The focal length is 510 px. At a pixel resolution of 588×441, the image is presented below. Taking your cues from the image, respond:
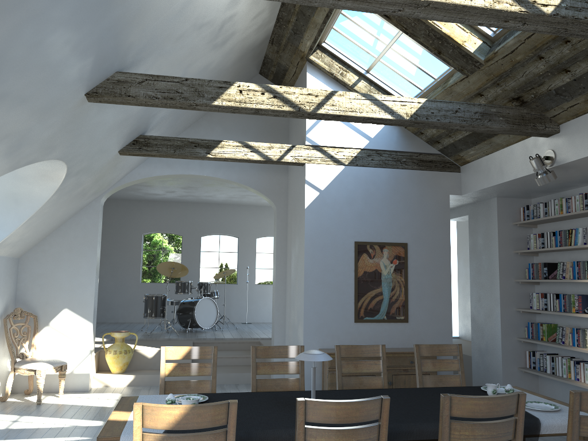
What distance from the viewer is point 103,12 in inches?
137

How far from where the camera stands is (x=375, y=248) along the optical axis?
22.0 ft

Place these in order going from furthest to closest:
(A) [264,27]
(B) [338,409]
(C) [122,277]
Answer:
1. (C) [122,277]
2. (A) [264,27]
3. (B) [338,409]

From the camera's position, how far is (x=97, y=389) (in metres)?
7.14

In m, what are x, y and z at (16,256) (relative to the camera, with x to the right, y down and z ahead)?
(-3.77, 0.50, 6.92)

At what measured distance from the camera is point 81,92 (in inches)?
167

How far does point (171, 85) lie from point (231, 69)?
2.46m

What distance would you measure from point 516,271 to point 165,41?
5.45m

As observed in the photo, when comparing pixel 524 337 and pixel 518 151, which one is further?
pixel 524 337

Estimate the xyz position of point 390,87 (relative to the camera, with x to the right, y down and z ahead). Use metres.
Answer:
(1.29, -1.79, 6.85)

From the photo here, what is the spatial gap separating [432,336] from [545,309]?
58.4 inches

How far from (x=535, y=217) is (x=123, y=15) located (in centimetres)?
568

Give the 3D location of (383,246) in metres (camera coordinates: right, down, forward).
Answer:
(1.19, 0.34, 6.74)

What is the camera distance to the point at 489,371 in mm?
7164

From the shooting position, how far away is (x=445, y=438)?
256 centimetres

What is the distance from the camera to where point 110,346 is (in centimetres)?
752

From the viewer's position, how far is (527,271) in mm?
6967

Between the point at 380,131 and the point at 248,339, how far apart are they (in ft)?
15.0

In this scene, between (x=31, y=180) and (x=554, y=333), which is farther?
(x=554, y=333)

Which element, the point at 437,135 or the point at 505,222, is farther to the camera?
the point at 505,222

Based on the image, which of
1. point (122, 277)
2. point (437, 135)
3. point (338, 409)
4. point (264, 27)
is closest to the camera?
point (338, 409)

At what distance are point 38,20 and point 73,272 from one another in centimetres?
480

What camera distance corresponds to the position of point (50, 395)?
6754 mm
